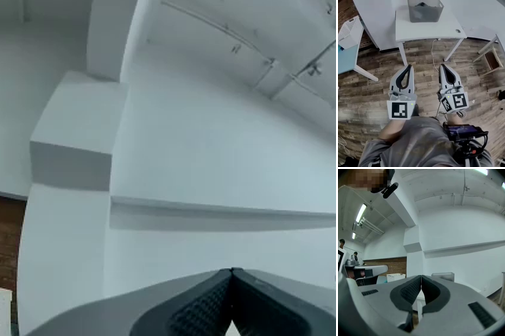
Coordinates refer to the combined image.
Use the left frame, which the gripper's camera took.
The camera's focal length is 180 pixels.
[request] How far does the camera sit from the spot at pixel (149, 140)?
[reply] Approximately 1.172 meters.
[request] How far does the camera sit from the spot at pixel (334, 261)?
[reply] Approximately 1.285 meters.
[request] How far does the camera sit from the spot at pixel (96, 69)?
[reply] Approximately 1.028 meters.
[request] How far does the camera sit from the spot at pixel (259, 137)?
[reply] Approximately 1.543 meters.
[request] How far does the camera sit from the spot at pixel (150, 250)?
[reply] Approximately 1.014 meters.
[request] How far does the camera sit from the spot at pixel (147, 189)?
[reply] Approximately 1.024 meters.
